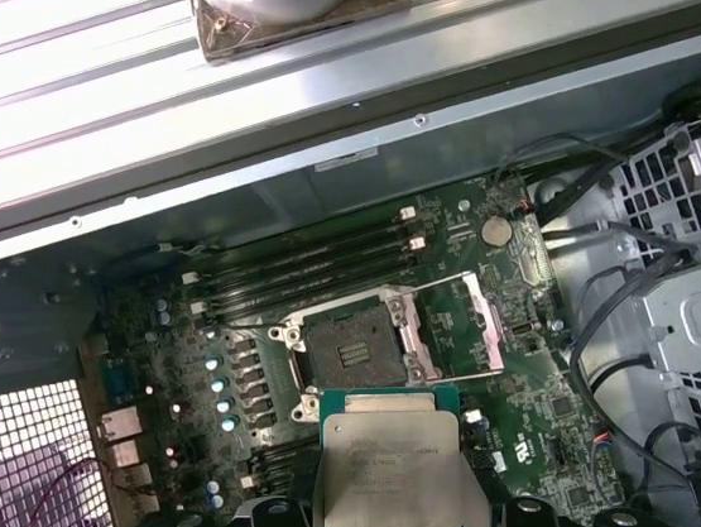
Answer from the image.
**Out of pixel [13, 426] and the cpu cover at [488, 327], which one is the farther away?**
The more distant is the cpu cover at [488, 327].

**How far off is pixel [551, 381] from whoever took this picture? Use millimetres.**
I'd say 325 millimetres.

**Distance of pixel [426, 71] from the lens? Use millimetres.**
It's about 368 millimetres away.

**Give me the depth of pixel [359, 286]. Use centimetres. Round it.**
Its depth is about 34 centimetres.

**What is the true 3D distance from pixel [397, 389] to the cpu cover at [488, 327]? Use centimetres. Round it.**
It comes to 17 centimetres.

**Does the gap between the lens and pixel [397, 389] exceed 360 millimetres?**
nope

